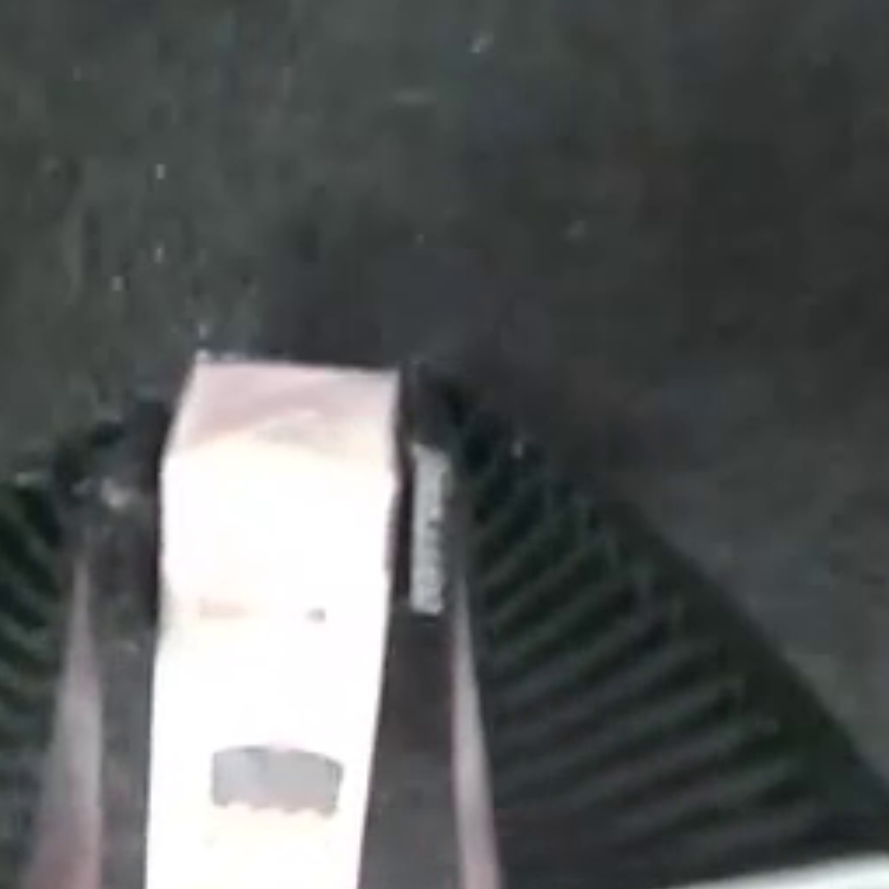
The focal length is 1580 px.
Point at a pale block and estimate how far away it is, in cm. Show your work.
Position in the image: (271, 740)
Endpoints: (152, 722), (376, 734)
Span in the image = sqrt((376 - 152)**2 + (734 - 722)**2) = 224 px
Physical span ~ 1.8 cm
Depth = focal length * physical span / span in the image = 1580 * 1.8 / 224 = 12.7 cm
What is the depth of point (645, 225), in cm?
13.1
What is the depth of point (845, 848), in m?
0.085
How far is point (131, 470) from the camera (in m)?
0.120
